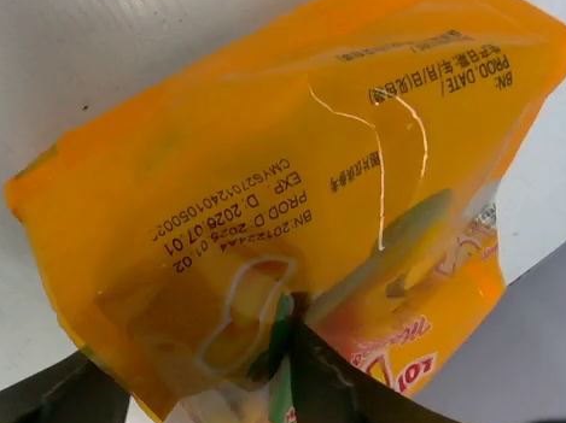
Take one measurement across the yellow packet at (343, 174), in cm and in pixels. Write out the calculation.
True size: about 13.1 cm
Edge pixels: (111, 372), (538, 9)
Size in pixels = sqrt((538 - 111)^2 + (372 - 9)^2) = 560 px
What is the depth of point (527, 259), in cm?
27.8
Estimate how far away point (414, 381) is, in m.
0.177
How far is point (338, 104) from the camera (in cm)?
9.6
